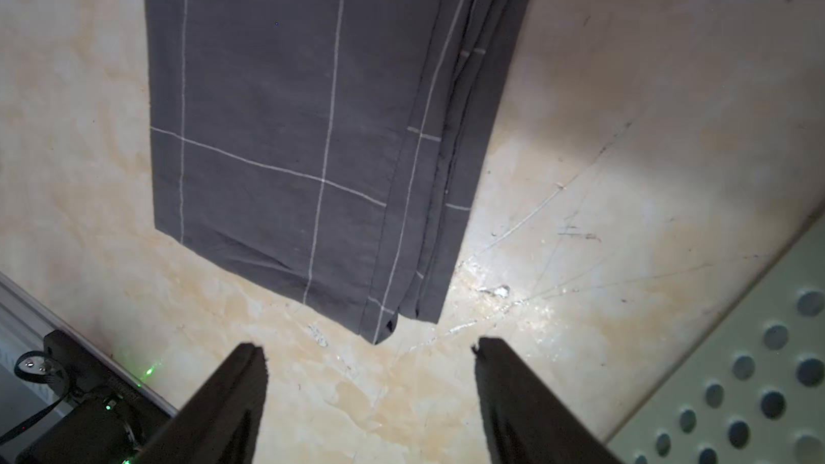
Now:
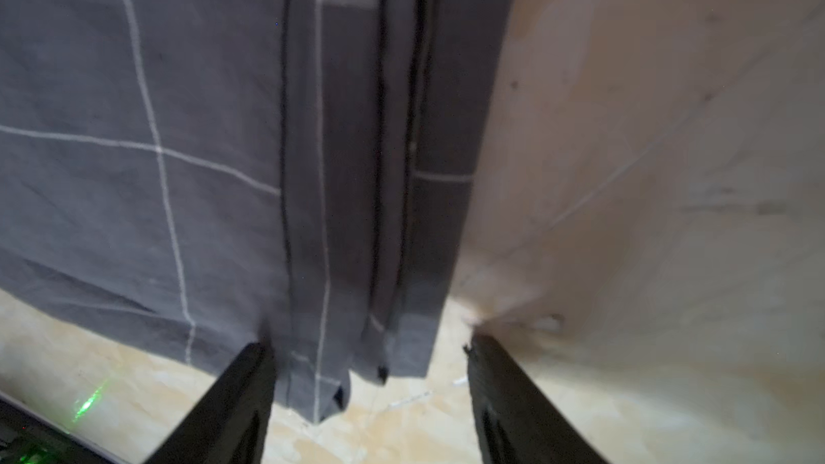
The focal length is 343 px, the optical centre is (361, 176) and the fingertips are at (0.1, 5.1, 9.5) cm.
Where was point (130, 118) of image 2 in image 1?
[314, 164]
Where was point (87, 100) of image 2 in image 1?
[296, 154]
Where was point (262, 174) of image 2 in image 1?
[378, 196]
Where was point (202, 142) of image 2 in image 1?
[348, 180]
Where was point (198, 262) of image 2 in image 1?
[325, 241]
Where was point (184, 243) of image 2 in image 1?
[321, 230]
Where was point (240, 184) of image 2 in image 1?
[364, 200]
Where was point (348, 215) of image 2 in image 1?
[409, 222]
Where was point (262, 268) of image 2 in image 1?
[364, 244]
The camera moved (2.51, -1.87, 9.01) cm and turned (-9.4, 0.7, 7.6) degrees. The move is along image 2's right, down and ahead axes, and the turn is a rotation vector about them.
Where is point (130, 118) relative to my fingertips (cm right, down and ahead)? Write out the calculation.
In image 1: (314, 164)
Lens distortion: small
With the camera's turn undone = (314, 164) rotated by (9.4, -0.7, -7.6) degrees = (304, 114)
Disparity in x = 304 - 130 = 174 px
Pixels from centre = 304 - 361 = -57 px
Depth = (focal length * move right - pixels from centre * move ahead) / disparity = (343 * 2.51 - (-57) * 9.01) / 174 = (860.93 - (-513.57)) / 174 = 1374.5 / 174 = 7.9 cm
Right of the camera ~ -5.4 cm
Down from the camera ~ -1.2 cm
From the fingertips = (right, down, depth) - fingertips = (-5.4, -1.2, 7.9) - (0.1, 5.1, 9.5) = (-5.5, -6.3, -1.6) cm
If I closed now, would that point be between the fingertips? no
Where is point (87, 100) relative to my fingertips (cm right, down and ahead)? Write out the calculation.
In image 1: (296, 154)
Lens distortion: small
With the camera's turn undone = (296, 154) rotated by (9.4, -0.7, -7.6) degrees = (284, 106)
Disparity in x = 284 - 87 = 197 px
Pixels from centre = 284 - 361 = -77 px
Depth = (focal length * move right - pixels from centre * move ahead) / disparity = (343 * 2.51 - (-77) * 9.01) / 197 = (860.93 - (-693.77)) / 197 = 1554.7 / 197 = 7.9 cm
Right of the camera ~ -6.4 cm
Down from the camera ~ -1.6 cm
From the fingertips = (right, down, depth) - fingertips = (-6.4, -1.6, 7.9) - (0.1, 5.1, 9.5) = (-6.5, -6.7, -1.6) cm
If I closed now, would that point be between the fingertips? no
